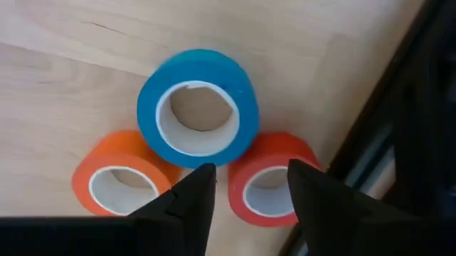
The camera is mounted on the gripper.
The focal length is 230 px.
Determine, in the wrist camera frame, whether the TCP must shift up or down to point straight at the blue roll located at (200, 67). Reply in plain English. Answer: Aiming the end effector at the blue roll located at (200, 67) requires, in the camera image, a move up.
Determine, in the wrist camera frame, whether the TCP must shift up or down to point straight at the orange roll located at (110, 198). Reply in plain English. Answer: Aiming the end effector at the orange roll located at (110, 198) requires, in the camera image, a move down.
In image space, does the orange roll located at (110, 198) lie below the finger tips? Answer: Yes.
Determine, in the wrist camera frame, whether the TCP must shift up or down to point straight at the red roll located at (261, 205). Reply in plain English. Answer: Aiming the end effector at the red roll located at (261, 205) requires, in the camera image, a move down.
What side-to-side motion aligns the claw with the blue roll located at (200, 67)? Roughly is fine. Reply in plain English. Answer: Centering the tool tip on the blue roll located at (200, 67) calls for a sideways translation of 0.02 metres to the left.
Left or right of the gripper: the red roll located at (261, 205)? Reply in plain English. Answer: The lateral correction needed for the red roll located at (261, 205) is to the right.
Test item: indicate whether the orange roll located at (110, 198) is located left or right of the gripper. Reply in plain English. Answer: Relative to my fingers, the orange roll located at (110, 198) is on my left.
